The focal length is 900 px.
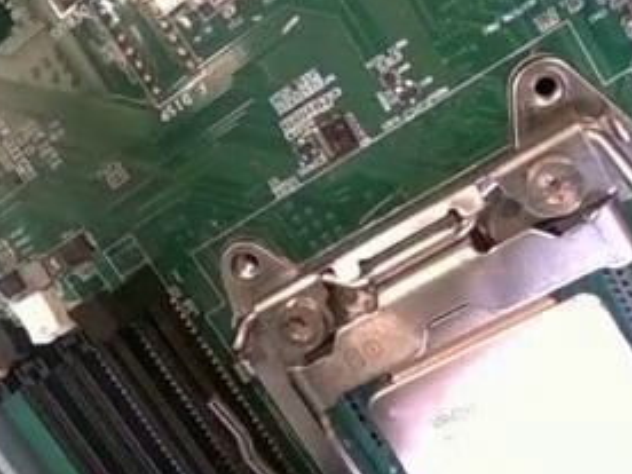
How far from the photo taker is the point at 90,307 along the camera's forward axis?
0.467 ft

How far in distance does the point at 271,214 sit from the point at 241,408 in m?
0.037

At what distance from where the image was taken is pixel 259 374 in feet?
0.513

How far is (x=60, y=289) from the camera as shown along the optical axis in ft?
0.543

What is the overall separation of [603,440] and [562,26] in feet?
0.209

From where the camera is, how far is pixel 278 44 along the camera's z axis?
0.474ft

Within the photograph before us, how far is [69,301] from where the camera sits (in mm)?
151

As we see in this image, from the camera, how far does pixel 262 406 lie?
0.163m

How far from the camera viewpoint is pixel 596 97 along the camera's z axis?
0.136m

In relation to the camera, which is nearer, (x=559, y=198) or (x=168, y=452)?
(x=559, y=198)

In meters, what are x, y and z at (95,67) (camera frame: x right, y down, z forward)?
(-0.037, -0.028, 0.152)

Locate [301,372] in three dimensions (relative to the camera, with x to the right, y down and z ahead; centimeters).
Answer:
(-0.3, 2.3, 15.2)

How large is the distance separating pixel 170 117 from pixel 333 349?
47 millimetres

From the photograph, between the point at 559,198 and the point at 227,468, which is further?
the point at 227,468

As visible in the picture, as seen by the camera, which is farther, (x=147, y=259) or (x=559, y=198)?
(x=147, y=259)

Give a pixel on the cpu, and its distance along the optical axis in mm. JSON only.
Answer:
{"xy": [559, 427], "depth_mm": 144}

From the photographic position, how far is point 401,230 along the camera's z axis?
14.4cm

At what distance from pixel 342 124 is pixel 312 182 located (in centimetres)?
1.1
